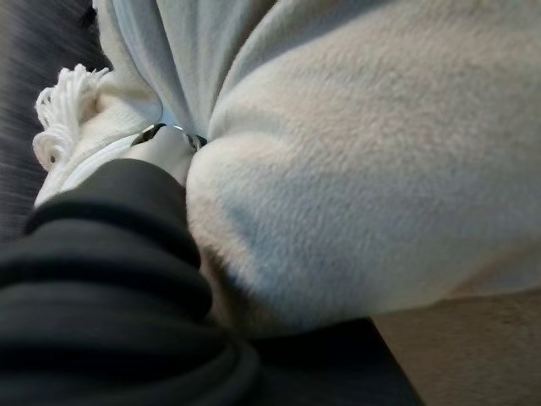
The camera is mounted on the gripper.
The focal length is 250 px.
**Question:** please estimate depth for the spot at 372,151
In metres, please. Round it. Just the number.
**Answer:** 0.05

